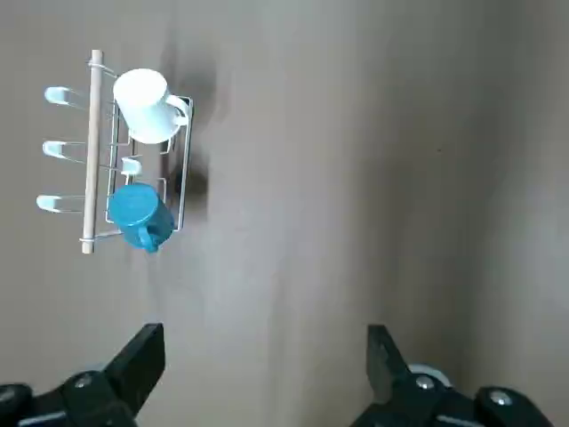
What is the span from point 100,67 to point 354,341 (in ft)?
1.858

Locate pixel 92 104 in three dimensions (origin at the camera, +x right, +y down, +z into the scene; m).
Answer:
(-0.228, -0.134, 0.404)

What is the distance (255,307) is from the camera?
62.0 centimetres

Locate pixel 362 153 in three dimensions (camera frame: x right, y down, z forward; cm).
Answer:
(12.7, -10.8, 57.6)

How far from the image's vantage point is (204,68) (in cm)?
57.1

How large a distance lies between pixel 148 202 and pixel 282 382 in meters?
0.412

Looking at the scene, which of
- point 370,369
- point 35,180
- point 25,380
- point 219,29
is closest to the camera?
point 370,369

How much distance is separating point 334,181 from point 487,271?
30.7 cm

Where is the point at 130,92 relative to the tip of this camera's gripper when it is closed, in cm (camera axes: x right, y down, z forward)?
(-18.3, -20.4, 26.4)

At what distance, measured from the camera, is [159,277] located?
0.622 m

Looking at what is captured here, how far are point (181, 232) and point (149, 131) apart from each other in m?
0.209

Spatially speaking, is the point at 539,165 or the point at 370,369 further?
the point at 539,165

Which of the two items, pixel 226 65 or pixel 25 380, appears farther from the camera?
pixel 25 380

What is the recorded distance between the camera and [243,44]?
56.3 centimetres

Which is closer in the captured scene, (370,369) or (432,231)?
(370,369)

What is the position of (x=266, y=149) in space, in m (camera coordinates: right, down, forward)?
(-0.033, -0.117, 0.583)

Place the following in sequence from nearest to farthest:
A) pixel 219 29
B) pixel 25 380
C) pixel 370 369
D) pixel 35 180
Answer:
pixel 370 369 → pixel 219 29 → pixel 35 180 → pixel 25 380

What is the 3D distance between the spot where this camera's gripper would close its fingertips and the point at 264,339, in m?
0.501

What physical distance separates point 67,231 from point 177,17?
0.419 meters

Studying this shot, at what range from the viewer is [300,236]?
0.599 meters

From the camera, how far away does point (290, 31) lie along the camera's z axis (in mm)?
557

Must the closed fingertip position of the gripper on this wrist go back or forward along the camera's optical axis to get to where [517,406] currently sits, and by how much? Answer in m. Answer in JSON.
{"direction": "back", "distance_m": 0.070}

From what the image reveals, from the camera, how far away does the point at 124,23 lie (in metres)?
0.567

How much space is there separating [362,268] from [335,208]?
0.115 meters

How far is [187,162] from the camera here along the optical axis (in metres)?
0.589

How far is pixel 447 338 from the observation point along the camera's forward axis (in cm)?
60.9

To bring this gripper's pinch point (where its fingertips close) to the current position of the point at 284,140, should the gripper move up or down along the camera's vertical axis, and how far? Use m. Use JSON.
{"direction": "up", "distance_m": 0.182}
